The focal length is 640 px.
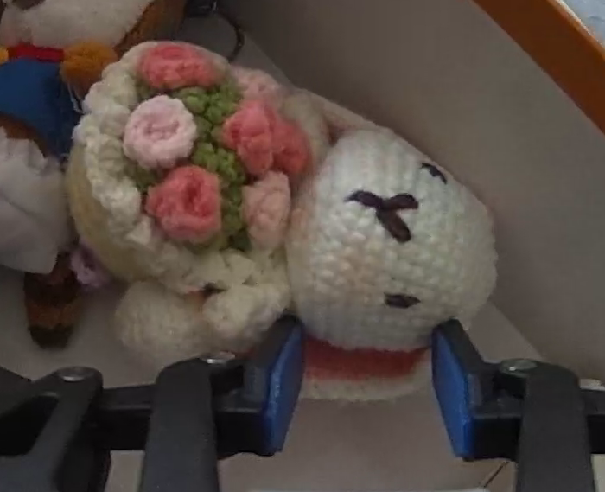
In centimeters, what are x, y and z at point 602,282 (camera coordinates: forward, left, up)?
(15.3, -7.6, -1.1)

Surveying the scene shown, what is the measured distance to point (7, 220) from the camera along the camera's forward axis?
0.153 m

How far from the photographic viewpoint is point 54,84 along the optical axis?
16.0 centimetres

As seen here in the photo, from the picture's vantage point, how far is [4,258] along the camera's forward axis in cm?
16.0

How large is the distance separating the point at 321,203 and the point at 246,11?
0.100 m

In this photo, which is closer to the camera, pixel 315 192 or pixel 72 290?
pixel 315 192

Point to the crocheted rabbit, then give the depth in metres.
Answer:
(390,255), 0.142 metres

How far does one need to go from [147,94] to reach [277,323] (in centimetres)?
6.0

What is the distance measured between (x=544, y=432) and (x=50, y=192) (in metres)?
0.132

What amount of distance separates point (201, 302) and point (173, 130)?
4.0 cm

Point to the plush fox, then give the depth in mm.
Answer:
[79,4], 160 mm

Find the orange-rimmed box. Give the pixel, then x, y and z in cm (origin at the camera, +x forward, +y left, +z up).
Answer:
[554, 13], at (11.6, -5.0, 4.6)

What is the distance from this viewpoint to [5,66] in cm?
15.8

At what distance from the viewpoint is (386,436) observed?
20.1 centimetres

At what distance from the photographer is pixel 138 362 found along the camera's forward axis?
7.73 inches

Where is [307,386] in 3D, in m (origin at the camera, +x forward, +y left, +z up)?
(0.158, -0.001, -0.035)

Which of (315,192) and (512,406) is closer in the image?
(512,406)

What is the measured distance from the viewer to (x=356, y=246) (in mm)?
143

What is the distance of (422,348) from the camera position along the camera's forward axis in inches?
6.14

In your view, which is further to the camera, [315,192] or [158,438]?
[315,192]
